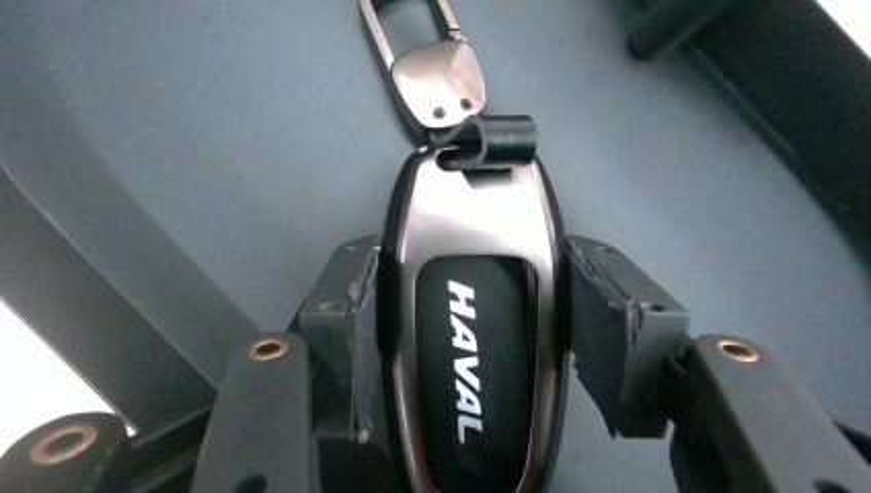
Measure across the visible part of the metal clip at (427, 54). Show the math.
Physical size ≈ 2.1 cm
Opposite edges: (387, 71), (466, 39)
Size in pixels = √((466 - 387)² + (71 - 39)²) = 85 px
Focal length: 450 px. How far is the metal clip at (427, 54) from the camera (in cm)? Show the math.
Depth = focal length × physical size / size in pixels = 450 × 2.1 / 85 = 11.1 cm
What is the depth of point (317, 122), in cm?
11.1
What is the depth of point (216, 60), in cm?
10.9
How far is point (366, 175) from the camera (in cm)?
11.2
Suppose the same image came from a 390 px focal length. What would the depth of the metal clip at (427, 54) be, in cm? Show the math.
Depth = focal length × physical size / size in pixels = 390 × 2.1 / 85 = 9.6 cm
